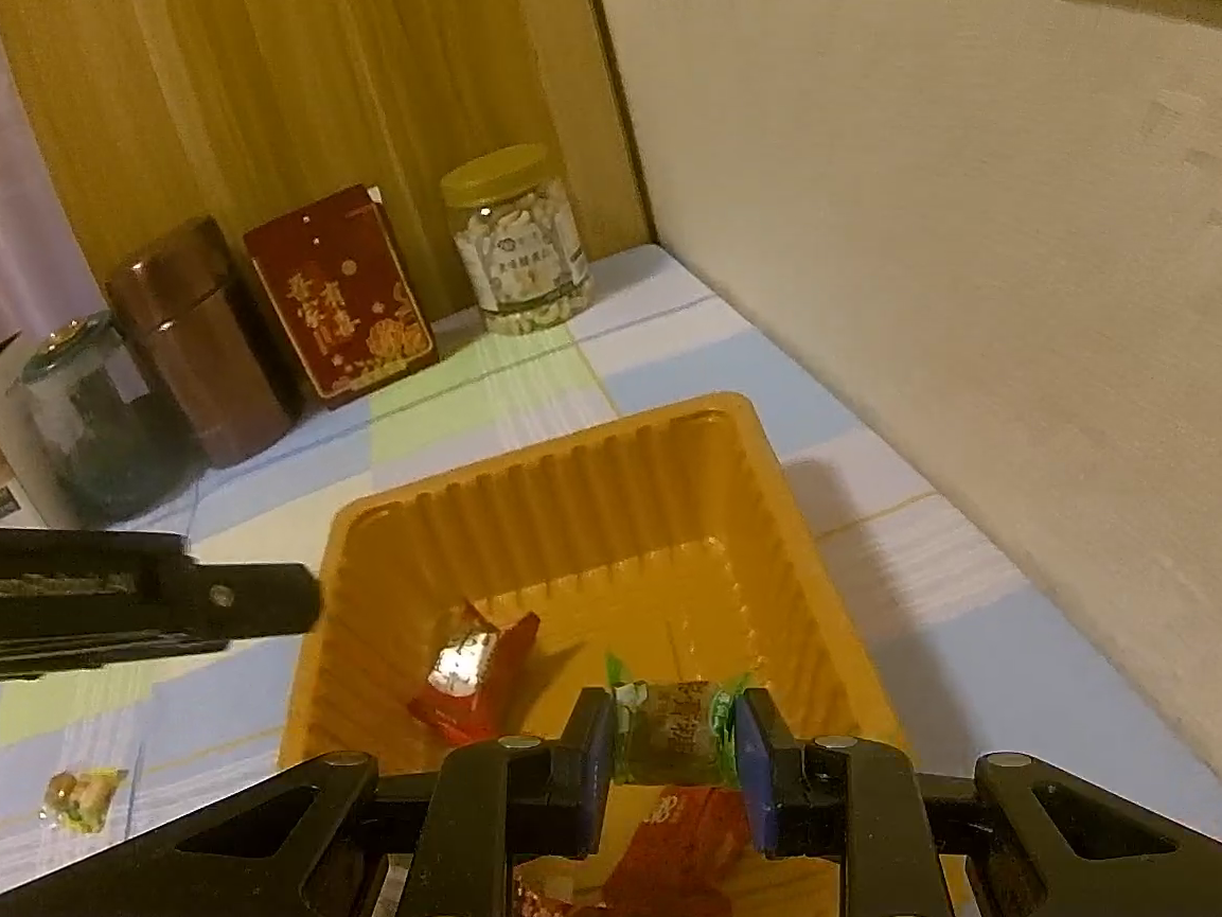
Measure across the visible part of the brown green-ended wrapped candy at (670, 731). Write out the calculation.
Real span: about 1.8 cm
Edges: (665, 783), (675, 683)
Apparent span = sqrt((675 - 665)^2 + (783 - 683)^2) = 100 px
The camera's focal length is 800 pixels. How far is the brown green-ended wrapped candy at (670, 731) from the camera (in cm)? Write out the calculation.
Distance from the camera = focal length * real span / apparent span = 800 * 1.8 / 100 = 14.4 cm
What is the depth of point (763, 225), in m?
0.48
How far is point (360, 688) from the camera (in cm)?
31.2
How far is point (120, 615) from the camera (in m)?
0.12
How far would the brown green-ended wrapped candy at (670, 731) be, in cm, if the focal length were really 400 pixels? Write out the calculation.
Distance from the camera = focal length * real span / apparent span = 400 * 1.8 / 100 = 7.2 cm
